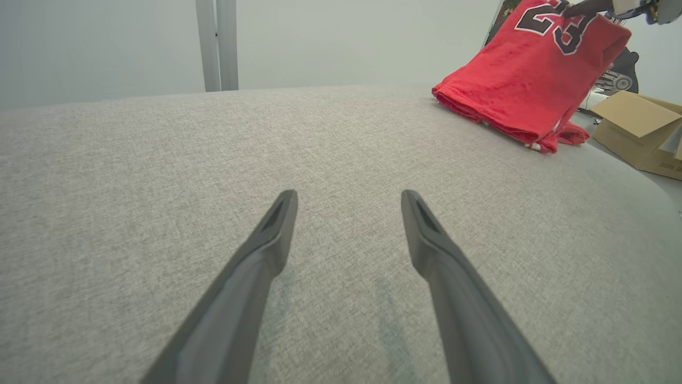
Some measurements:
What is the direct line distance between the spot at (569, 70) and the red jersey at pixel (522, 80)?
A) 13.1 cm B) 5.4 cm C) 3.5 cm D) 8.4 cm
B) 5.4 cm

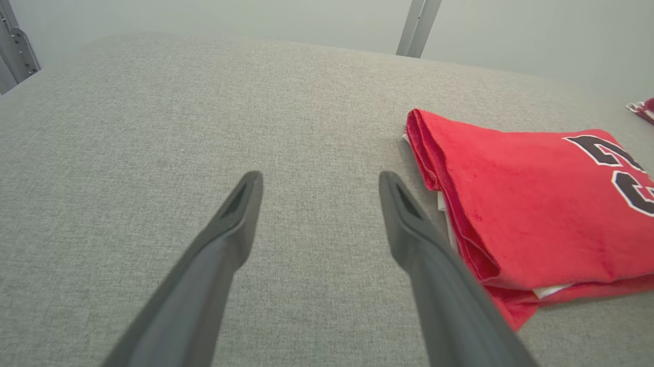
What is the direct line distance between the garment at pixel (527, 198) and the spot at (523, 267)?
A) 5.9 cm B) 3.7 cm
A) 5.9 cm

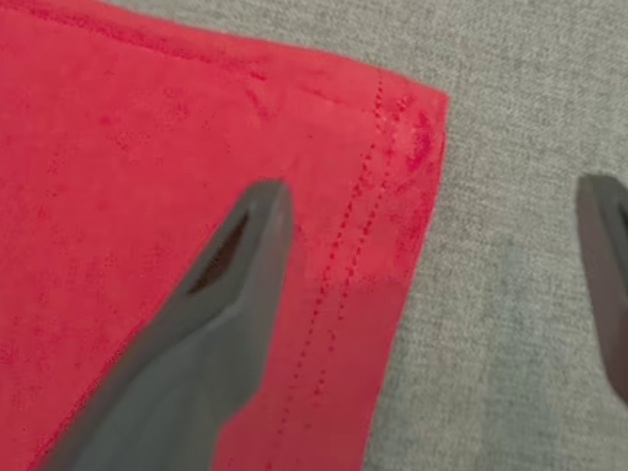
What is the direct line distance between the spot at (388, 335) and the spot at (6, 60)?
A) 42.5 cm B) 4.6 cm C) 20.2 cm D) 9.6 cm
D) 9.6 cm

